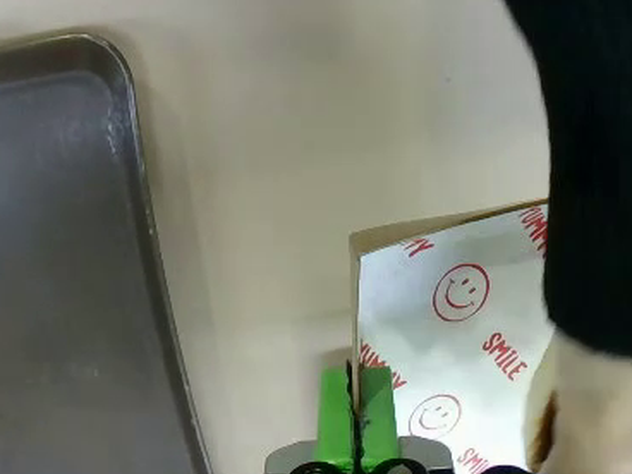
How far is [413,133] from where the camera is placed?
13.78 inches

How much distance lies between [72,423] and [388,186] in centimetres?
26.4

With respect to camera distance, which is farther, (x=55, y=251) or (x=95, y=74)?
(x=55, y=251)

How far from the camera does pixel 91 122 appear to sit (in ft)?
1.086

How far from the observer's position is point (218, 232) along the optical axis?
0.361 meters

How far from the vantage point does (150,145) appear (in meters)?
0.343

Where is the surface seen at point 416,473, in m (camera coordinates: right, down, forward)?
(0.017, 0.041, 0.102)

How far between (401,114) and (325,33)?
6.3 centimetres

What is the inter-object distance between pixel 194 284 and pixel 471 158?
18.1 centimetres

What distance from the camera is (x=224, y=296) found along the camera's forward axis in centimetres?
37.5

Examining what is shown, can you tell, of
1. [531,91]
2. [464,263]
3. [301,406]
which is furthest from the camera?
[301,406]

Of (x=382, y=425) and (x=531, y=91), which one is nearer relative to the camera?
(x=382, y=425)

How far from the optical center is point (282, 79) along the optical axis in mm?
336

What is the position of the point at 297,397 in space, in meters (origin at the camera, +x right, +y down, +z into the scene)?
(-0.013, 0.105, 0.400)

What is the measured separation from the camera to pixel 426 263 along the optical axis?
0.152 metres

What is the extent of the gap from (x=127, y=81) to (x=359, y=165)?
0.452 feet

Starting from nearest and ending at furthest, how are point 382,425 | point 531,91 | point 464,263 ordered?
point 382,425 → point 464,263 → point 531,91

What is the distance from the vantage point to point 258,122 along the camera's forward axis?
1.125 feet

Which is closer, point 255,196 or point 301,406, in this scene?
point 255,196

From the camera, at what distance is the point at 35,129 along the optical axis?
0.330m

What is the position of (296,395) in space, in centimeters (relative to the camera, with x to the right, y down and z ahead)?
(-1.4, 10.4, 40.0)

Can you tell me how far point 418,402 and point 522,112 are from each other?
0.777ft

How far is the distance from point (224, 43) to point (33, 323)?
210 millimetres
